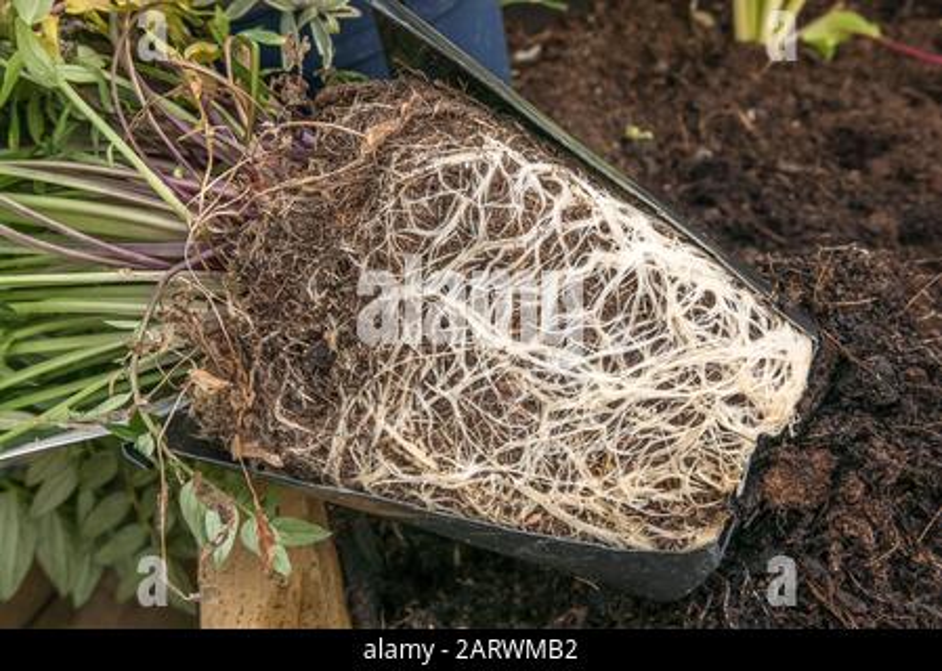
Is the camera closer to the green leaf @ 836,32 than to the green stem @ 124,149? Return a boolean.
False

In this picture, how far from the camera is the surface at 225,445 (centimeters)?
53.8cm.

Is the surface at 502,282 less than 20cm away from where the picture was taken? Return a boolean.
False

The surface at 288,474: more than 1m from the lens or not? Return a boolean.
False

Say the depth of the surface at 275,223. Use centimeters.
52.2cm.

